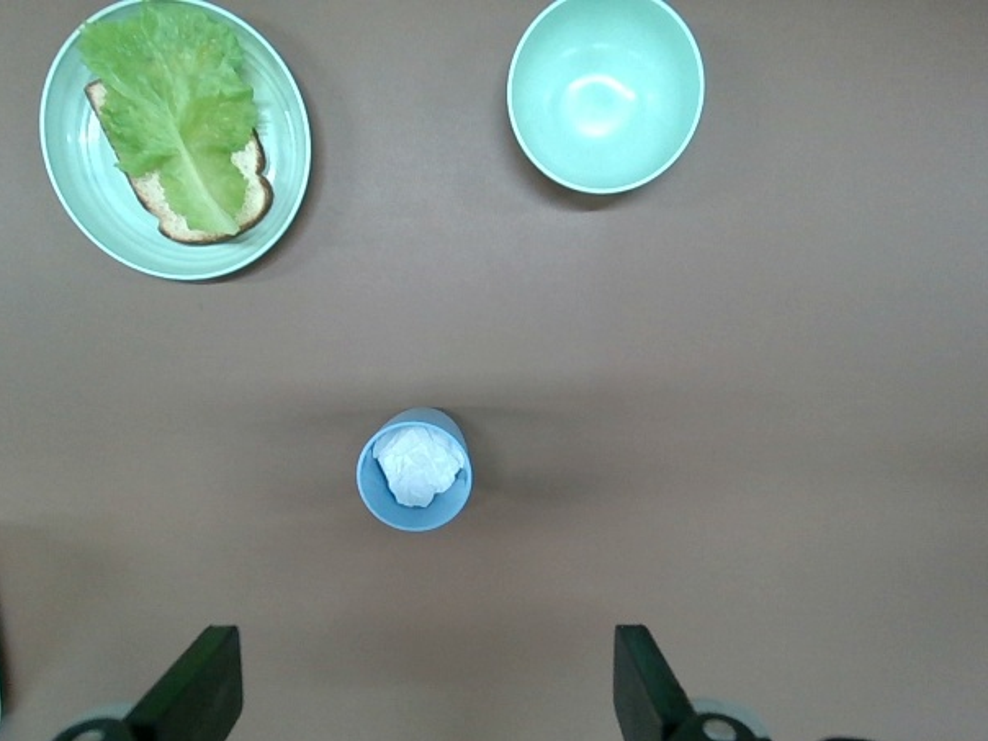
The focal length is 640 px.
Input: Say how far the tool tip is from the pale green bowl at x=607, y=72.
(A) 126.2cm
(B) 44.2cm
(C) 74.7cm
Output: (B) 44.2cm
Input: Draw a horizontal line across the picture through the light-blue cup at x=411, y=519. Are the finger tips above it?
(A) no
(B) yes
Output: (A) no
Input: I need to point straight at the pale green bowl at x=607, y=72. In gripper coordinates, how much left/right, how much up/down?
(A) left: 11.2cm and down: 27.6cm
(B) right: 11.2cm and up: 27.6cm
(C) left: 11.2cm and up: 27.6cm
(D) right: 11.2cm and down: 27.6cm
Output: (B) right: 11.2cm and up: 27.6cm
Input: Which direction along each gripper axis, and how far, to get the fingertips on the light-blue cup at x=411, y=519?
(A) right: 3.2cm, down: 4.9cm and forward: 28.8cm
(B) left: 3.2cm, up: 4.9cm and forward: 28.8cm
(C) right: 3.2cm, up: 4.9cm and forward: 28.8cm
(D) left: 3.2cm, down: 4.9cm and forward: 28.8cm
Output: (D) left: 3.2cm, down: 4.9cm and forward: 28.8cm
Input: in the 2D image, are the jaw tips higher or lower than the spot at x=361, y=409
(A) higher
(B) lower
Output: (B) lower
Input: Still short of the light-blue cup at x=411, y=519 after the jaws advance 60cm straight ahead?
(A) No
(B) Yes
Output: (A) No
